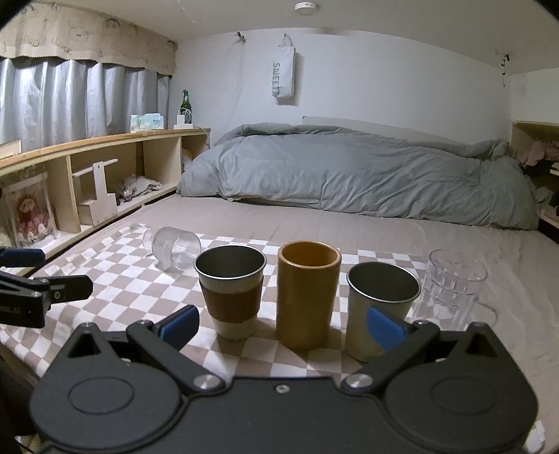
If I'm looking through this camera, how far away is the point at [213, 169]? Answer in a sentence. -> In camera coordinates, the point at [213, 169] has a depth of 111.4 cm.
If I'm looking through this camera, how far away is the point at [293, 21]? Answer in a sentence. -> In camera coordinates, the point at [293, 21] has a depth of 104.2 cm.
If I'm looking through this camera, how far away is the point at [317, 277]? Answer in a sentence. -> In camera coordinates, the point at [317, 277] has a depth of 25.6 cm.
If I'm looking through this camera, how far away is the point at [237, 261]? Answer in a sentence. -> In camera coordinates, the point at [237, 261] has a depth of 32.5 cm.
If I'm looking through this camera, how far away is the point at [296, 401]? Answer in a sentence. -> In camera coordinates, the point at [296, 401] has a depth of 5.0 cm.
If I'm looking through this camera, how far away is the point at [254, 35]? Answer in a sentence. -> In camera coordinates, the point at [254, 35] has a depth of 117.3 cm.
